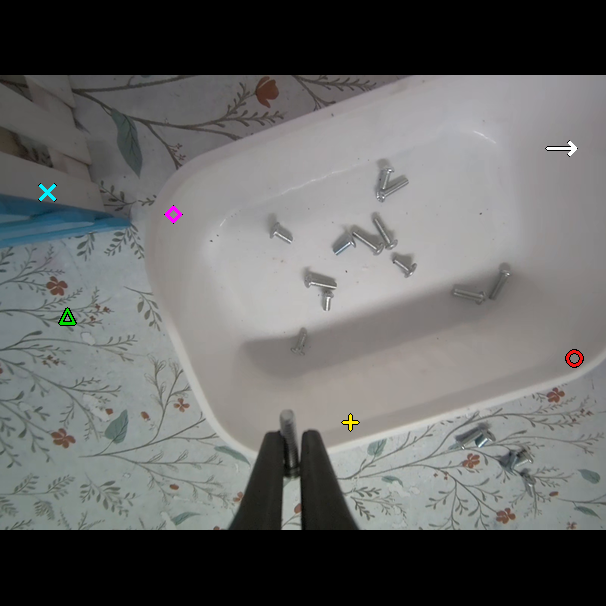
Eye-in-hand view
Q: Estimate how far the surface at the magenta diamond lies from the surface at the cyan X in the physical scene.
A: ~0.069 m
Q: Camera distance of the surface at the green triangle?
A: ~0.196 m
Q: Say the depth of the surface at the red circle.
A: ~0.147 m
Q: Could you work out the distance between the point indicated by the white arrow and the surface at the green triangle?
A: ~0.350 m
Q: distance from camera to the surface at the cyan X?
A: ~0.132 m
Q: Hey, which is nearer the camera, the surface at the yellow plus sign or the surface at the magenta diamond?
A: The surface at the magenta diamond
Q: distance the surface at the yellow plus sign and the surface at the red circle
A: ~0.131 m
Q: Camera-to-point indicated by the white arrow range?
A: ~0.142 m
